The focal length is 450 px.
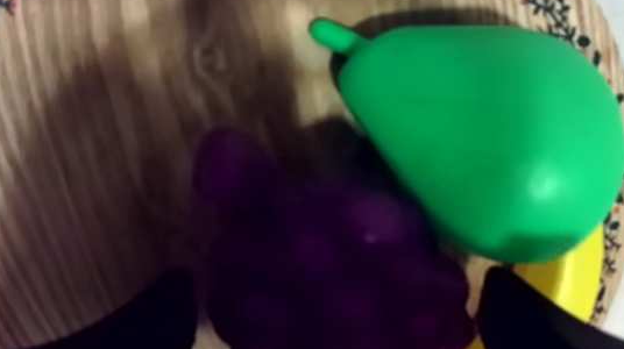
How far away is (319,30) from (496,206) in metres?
0.063

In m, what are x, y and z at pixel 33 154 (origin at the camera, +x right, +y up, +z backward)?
(-0.080, 0.006, -0.112)

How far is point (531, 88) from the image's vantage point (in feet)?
0.289

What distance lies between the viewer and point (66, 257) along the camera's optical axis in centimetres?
12.2

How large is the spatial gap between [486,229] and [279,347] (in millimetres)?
53

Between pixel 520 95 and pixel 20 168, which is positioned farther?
pixel 20 168

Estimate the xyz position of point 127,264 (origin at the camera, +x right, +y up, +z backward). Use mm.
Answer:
(-56, -26, -126)

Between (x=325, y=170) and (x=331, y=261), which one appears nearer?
(x=331, y=261)

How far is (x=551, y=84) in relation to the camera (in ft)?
0.288

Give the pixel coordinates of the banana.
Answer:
(555, 291)

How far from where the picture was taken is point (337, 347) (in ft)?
0.303

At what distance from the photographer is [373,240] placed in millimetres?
97

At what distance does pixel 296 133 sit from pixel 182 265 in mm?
51

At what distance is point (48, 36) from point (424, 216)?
111mm

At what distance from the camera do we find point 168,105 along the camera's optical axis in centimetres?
11.7

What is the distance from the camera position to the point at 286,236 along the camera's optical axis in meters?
0.096

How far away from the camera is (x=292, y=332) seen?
9.4 centimetres

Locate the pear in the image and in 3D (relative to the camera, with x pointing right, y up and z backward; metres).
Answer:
(488, 139), at (0.037, 0.008, -0.091)
